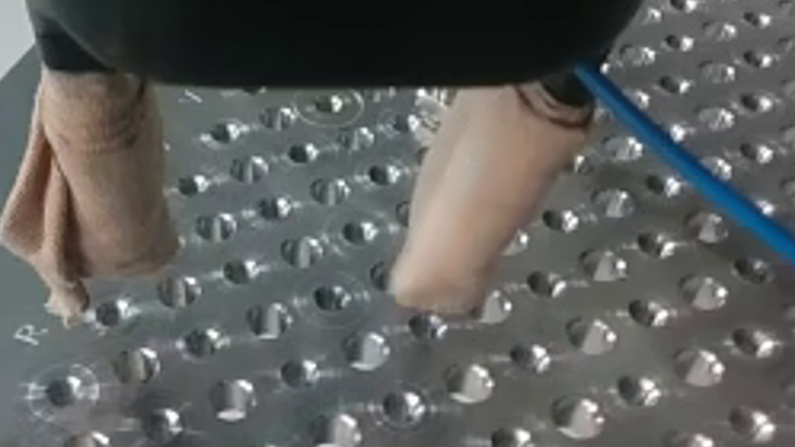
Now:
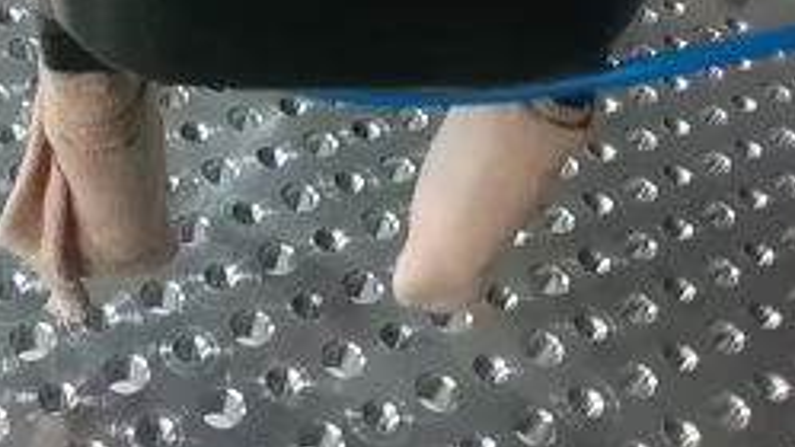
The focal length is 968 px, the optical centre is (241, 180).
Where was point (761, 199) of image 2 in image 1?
out of view
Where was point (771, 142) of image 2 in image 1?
out of view
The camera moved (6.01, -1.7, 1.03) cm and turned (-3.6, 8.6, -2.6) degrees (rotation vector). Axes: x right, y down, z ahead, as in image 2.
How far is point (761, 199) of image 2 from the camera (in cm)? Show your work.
Same point in image 1: out of view, so can't triangulate
Depth by eye ≈ 25.3 cm
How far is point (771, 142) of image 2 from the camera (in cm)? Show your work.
Same point in image 1: out of view, so can't triangulate
Depth by eye ≈ 26.9 cm
